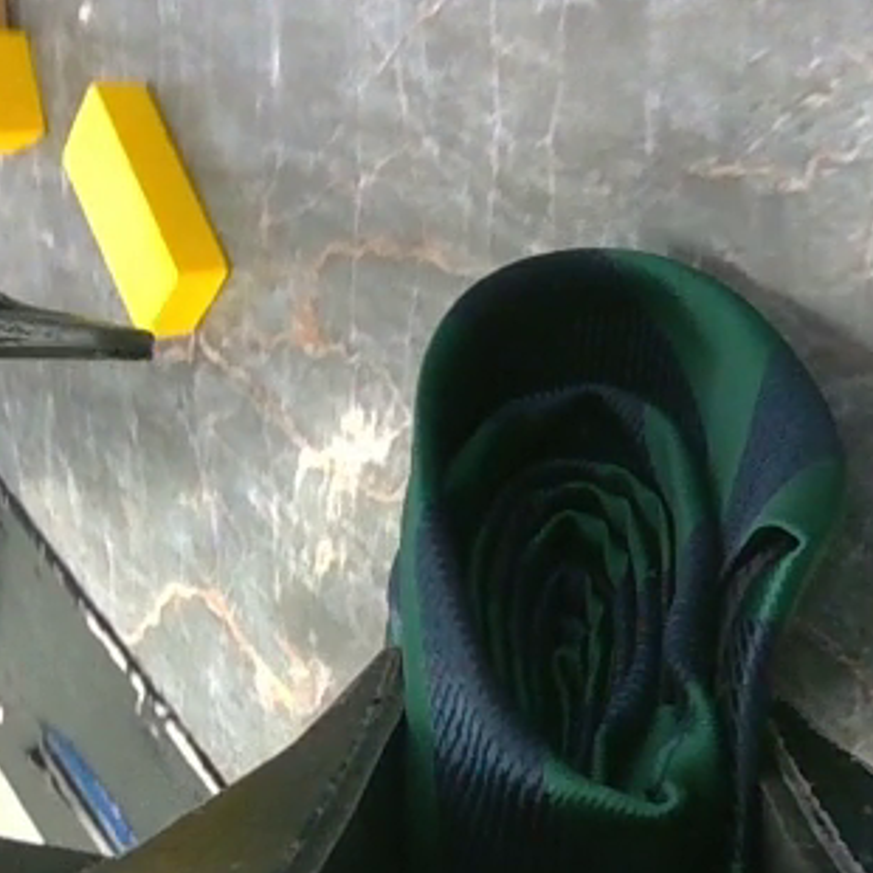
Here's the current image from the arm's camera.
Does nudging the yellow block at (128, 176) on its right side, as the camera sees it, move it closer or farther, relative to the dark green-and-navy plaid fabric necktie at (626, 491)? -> farther
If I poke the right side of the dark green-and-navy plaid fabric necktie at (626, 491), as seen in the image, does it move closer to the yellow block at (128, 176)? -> yes
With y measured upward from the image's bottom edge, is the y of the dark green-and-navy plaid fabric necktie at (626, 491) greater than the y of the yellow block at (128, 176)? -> no
